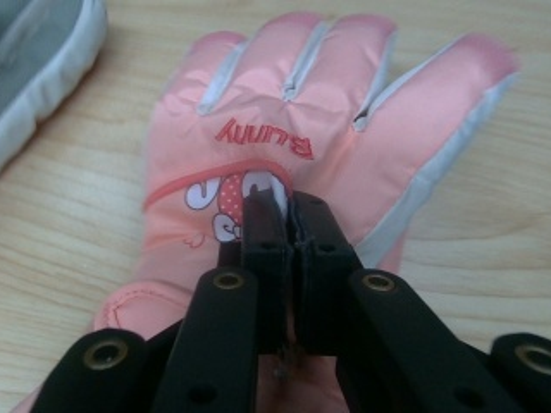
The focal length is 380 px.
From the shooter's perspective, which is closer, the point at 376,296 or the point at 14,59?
the point at 376,296

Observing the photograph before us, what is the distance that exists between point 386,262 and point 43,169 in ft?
0.474

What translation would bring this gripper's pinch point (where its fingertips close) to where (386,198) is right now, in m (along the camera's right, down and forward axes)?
(0.037, -0.009, 0.013)

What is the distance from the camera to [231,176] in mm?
128

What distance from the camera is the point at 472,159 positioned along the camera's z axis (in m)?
0.180

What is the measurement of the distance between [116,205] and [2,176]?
5.2 cm

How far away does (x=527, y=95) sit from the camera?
0.199 m

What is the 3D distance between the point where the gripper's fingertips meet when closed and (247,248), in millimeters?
33

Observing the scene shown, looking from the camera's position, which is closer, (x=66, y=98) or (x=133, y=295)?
(x=133, y=295)

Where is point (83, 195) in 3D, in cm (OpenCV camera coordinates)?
(-8.0, -0.5, 15.0)

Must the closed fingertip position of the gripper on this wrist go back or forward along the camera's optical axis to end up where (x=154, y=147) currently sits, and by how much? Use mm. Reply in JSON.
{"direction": "forward", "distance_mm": 35}

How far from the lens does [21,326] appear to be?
0.126 metres

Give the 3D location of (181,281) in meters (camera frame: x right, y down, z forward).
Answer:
(-0.028, 0.022, 0.110)

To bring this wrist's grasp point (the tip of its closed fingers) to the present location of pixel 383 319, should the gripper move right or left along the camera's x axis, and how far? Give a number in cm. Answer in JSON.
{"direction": "right", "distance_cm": 1.8}

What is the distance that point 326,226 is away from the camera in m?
0.090

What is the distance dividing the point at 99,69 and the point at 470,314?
19.7 centimetres

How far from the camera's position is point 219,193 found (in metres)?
0.125

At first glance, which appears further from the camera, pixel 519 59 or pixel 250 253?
pixel 519 59

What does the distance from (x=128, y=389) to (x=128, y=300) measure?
0.203 feet

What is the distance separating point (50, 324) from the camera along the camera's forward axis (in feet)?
0.419

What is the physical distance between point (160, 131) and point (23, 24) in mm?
81

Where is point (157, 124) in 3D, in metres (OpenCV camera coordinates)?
(-0.049, -0.034, 0.152)

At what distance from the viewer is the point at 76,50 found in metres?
0.154

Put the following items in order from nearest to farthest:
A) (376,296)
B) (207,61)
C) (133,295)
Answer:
(376,296), (133,295), (207,61)

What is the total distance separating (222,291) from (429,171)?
87 millimetres

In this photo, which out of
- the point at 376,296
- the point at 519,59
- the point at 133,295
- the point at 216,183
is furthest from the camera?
the point at 519,59

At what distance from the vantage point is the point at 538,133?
0.620 ft
